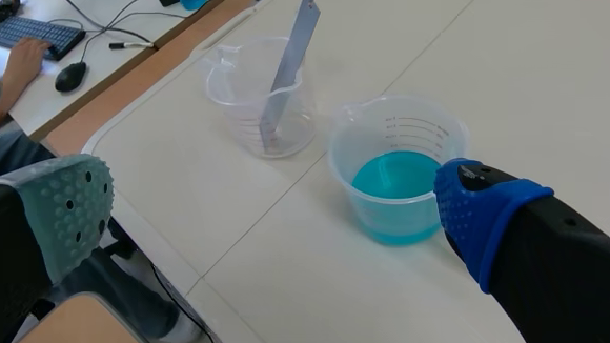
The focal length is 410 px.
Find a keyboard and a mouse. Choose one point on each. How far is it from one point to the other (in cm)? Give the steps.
Keyboard: at (64, 38), depth ~ 112.6 cm
Mouse: at (68, 80), depth ~ 97.7 cm
Gap across the image ~ 17.9 cm
Depth gap = 112.6 - 97.7 = 14.9 cm
Distance = sqrt(gap across the image**2 + depth gap**2) = sqrt(17.9**2 + 14.9**2) = 23.3 cm
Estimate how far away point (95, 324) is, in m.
0.572
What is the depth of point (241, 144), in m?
0.444
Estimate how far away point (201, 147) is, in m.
0.455
